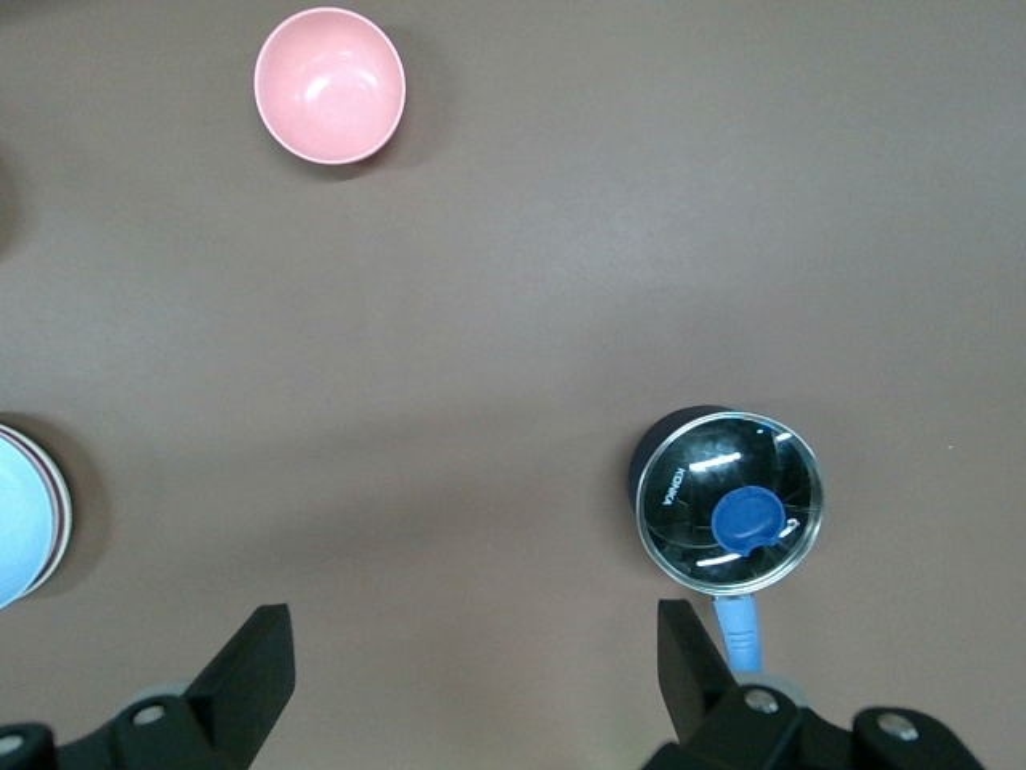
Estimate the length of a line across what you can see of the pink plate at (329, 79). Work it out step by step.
Actual size ≈ 13.9 cm
Edge pixels: (255, 85), (404, 85)
Size in pixels = 404 − 255 = 149 px
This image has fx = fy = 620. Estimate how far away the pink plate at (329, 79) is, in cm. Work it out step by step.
Distance = focal length × actual size / size in pixels = 620 × 13.9 / 149 = 57.8 cm
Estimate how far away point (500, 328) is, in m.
0.64
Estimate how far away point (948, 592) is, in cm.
66.1
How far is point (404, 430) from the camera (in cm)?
64.7
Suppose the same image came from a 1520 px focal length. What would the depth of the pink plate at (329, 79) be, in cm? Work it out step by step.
Distance = focal length × actual size / size in pixels = 1520 × 13.9 / 149 = 141.8 cm
